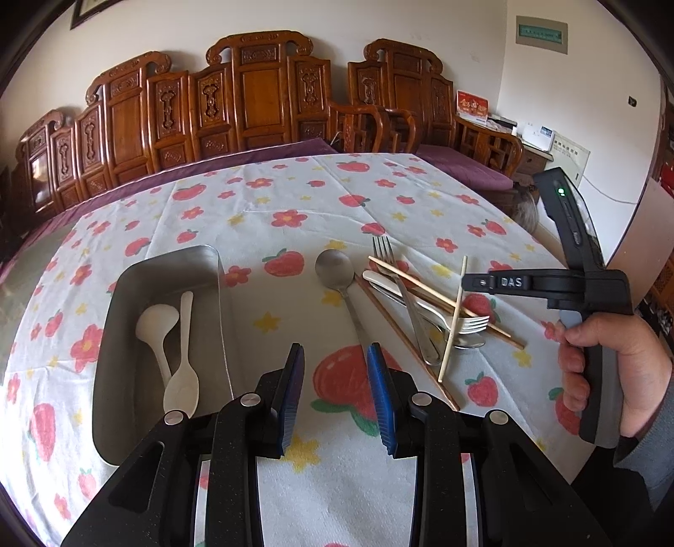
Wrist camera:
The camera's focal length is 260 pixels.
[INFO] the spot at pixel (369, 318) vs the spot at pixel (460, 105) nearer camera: The spot at pixel (369, 318).
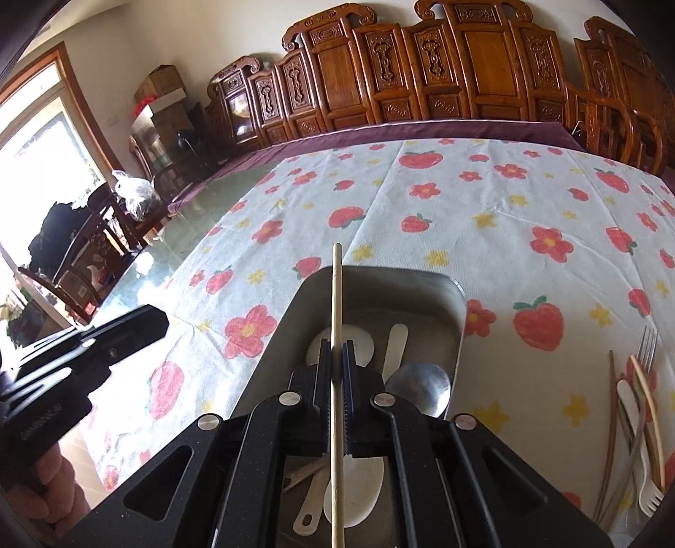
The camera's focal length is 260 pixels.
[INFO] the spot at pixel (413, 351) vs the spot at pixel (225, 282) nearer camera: The spot at pixel (413, 351).
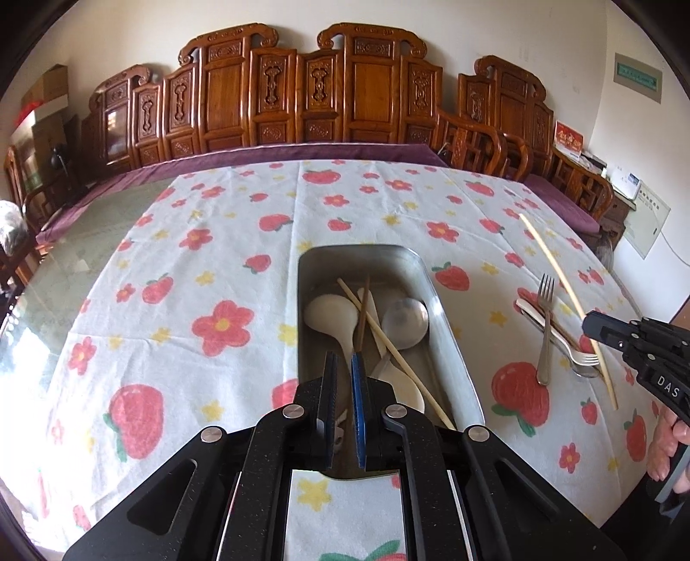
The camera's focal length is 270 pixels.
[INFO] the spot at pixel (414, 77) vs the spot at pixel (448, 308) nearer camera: The spot at pixel (448, 308).
